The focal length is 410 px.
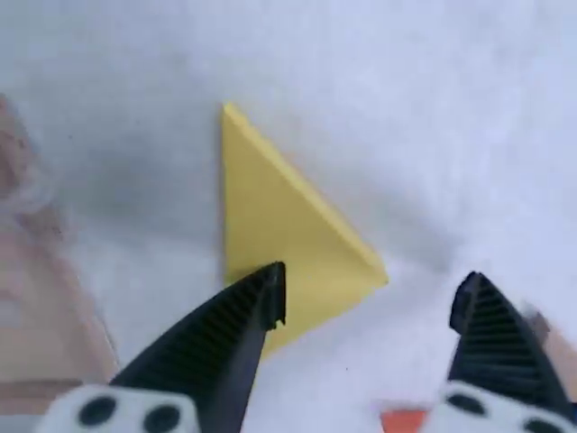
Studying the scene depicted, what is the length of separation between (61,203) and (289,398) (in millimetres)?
104

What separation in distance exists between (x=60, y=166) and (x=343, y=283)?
8.3cm

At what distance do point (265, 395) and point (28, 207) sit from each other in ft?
0.337

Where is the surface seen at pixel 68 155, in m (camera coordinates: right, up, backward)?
(-0.059, 0.016, -0.104)

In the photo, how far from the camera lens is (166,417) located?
7.3cm

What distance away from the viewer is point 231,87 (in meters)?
0.093

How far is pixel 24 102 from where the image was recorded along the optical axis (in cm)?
9.7

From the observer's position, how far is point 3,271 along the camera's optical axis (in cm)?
11.6

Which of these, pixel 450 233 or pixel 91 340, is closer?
pixel 450 233

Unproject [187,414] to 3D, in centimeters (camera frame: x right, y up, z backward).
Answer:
(-2.0, -3.5, -7.2)

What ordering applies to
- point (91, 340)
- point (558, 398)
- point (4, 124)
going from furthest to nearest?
point (91, 340) → point (4, 124) → point (558, 398)

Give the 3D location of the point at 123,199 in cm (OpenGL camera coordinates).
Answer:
(-4.8, 0.5, -11.1)

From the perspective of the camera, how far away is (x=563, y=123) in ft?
0.302

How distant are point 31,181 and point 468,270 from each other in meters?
0.123

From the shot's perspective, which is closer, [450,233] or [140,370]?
[140,370]

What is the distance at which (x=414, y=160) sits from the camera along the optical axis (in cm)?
9.9

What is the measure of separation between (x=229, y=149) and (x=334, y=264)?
0.146 ft

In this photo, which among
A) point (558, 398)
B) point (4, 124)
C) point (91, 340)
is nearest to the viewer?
point (558, 398)

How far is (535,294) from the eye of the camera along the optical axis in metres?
0.119

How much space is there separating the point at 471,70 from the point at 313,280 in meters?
0.068

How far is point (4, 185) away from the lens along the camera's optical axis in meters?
0.107

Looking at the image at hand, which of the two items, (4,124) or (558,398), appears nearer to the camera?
(558,398)

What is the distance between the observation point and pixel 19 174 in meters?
0.108
